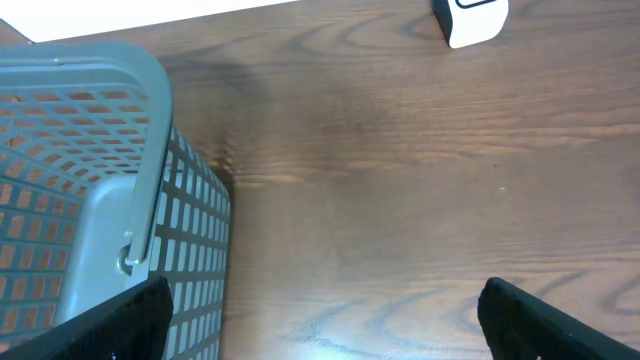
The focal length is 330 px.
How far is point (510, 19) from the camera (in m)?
0.553
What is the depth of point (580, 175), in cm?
46.9
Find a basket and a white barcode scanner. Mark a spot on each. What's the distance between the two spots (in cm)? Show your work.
Basket: pixel (116, 205), depth ≈ 49.7 cm
White barcode scanner: pixel (472, 19), depth ≈ 49.5 cm
Difference across the image ≈ 61.8 cm
Depth difference = 49.7 - 49.5 = 0.2 cm
Distance = sqrt(difference across the image^2 + depth difference^2) = sqrt(61.8^2 + 0.2^2) = 61.8 cm
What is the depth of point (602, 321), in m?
0.417
